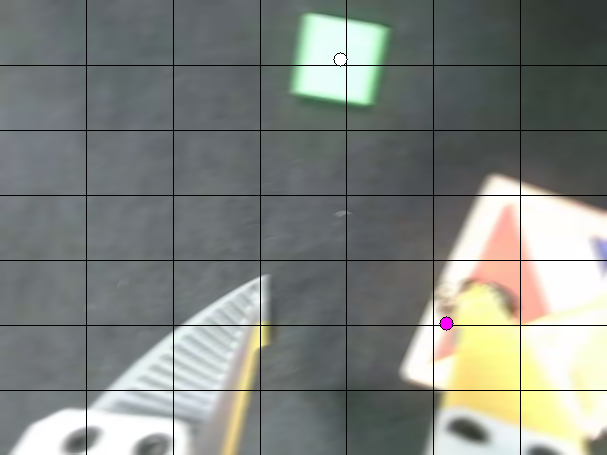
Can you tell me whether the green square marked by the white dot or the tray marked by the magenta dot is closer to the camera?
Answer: the green square
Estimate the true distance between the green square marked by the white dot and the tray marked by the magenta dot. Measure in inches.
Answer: 5.8 inches
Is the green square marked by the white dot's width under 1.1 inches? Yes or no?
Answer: no
